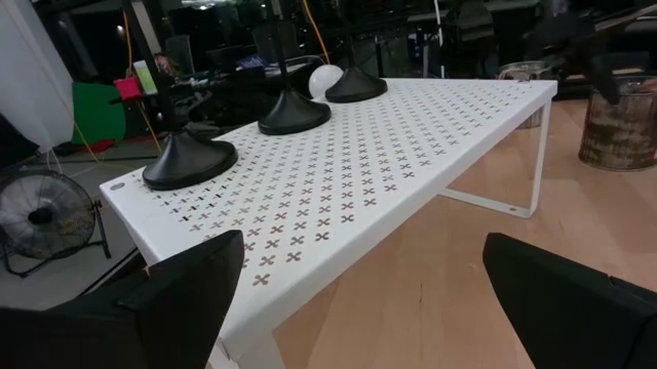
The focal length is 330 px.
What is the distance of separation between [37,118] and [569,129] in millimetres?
1989

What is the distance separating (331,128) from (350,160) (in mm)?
73

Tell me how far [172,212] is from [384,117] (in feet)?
0.595

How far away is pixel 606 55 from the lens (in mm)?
353

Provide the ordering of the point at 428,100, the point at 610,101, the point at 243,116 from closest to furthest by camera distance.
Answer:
the point at 428,100 → the point at 610,101 → the point at 243,116

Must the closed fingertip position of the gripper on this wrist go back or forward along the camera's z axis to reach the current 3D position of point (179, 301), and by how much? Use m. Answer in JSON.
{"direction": "back", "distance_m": 0.038}

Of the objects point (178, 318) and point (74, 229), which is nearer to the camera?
point (178, 318)

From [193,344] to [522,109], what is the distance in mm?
255

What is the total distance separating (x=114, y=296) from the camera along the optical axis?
0.062 meters

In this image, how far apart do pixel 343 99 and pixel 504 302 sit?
0.984ft

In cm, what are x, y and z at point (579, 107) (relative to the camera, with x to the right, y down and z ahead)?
(45.7, -15.0, 60.6)

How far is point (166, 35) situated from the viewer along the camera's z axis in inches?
76.45

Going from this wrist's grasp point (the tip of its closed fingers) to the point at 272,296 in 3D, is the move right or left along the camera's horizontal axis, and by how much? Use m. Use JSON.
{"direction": "left", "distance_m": 0.031}

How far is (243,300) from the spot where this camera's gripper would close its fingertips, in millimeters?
47

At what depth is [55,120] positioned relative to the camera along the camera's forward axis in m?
1.556

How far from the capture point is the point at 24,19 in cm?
145.9

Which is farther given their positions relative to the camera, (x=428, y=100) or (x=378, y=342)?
(x=428, y=100)

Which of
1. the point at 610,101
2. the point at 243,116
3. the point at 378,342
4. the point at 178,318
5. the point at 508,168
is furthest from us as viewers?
the point at 243,116

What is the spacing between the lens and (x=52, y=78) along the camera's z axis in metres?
1.533

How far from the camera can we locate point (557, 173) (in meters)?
0.422

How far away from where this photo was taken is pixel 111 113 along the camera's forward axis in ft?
6.605

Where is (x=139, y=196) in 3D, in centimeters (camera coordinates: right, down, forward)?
(-13.1, 0.5, 22.4)

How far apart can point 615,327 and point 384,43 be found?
6.807ft

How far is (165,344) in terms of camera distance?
0.068 meters

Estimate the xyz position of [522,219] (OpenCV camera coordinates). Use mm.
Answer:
(204, 34, 354)

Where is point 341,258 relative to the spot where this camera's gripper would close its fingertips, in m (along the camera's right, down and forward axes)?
(-0.006, 0.010, 0.027)

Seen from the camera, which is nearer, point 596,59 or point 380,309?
point 380,309
